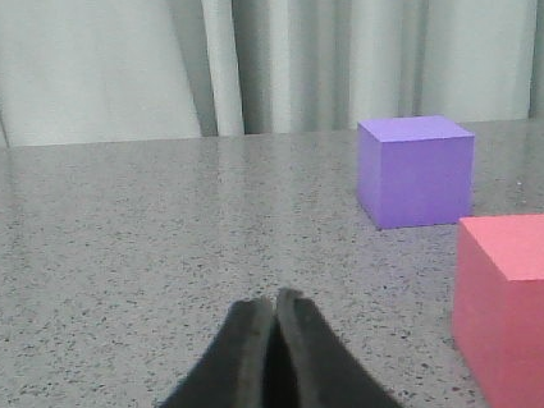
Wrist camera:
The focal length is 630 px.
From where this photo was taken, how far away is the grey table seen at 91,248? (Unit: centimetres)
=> I'd estimate 40.3 centimetres.
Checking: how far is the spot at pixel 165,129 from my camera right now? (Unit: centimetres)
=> The camera is 65.6 centimetres from the spot at pixel 165,129.
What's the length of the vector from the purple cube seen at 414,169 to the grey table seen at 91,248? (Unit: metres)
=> Somewhere around 0.212 metres.
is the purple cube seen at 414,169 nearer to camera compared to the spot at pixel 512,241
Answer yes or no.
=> No.
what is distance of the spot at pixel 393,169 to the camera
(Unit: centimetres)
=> I'd estimate 39.8 centimetres.
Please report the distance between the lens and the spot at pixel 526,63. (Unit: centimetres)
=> Looks like 65.8 centimetres.
